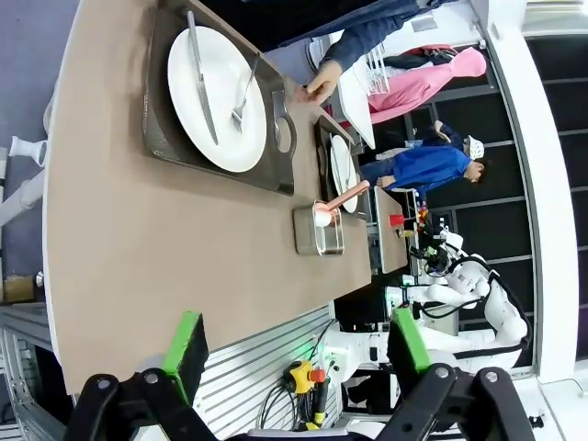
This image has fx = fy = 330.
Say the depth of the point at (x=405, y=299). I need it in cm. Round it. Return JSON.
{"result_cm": 216}

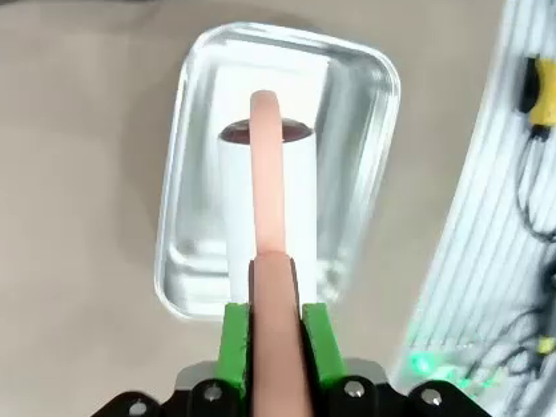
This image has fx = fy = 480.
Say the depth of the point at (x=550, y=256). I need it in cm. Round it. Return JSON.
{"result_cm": 69}

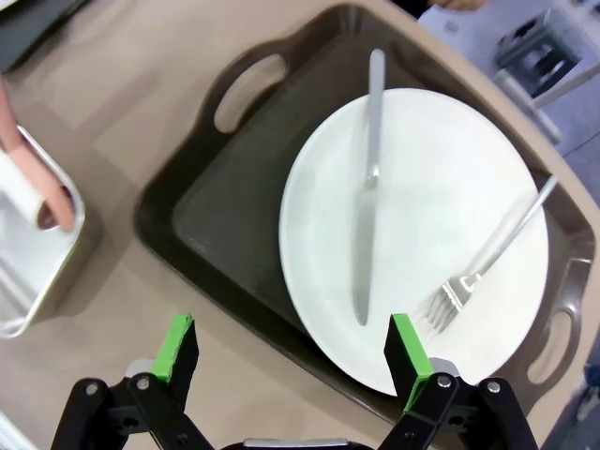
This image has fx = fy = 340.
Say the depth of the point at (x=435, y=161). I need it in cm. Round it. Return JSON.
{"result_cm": 27}

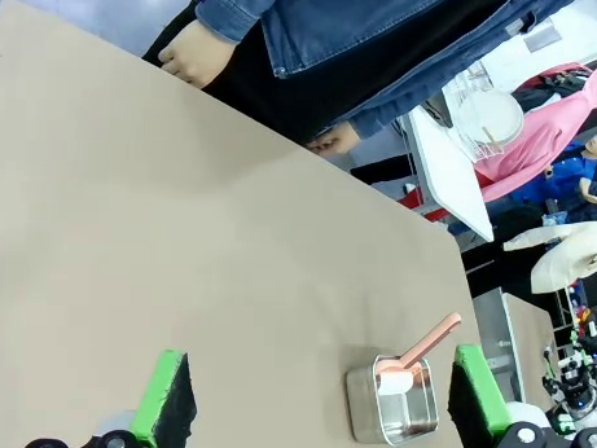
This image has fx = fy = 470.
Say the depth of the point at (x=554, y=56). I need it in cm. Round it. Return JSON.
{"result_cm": 454}

